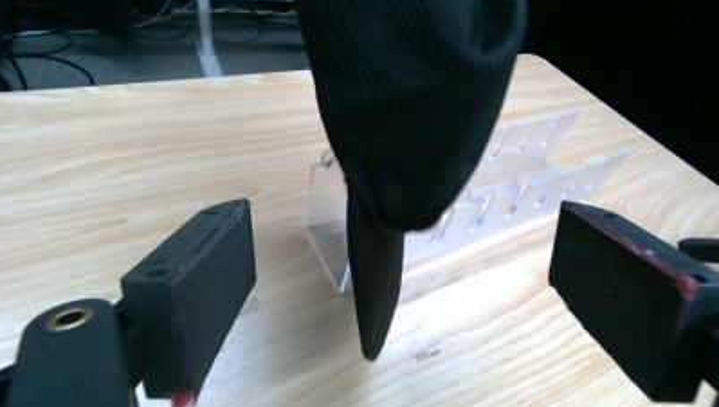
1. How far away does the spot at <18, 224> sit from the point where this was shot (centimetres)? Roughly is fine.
28 centimetres
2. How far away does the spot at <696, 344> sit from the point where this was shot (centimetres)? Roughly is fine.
6 centimetres
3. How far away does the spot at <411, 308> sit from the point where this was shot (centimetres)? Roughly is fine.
31 centimetres
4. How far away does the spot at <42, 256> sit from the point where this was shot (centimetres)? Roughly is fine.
27 centimetres
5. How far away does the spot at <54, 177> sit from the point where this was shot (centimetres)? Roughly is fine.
32 centimetres
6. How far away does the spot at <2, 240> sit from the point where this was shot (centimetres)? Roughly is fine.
26 centimetres
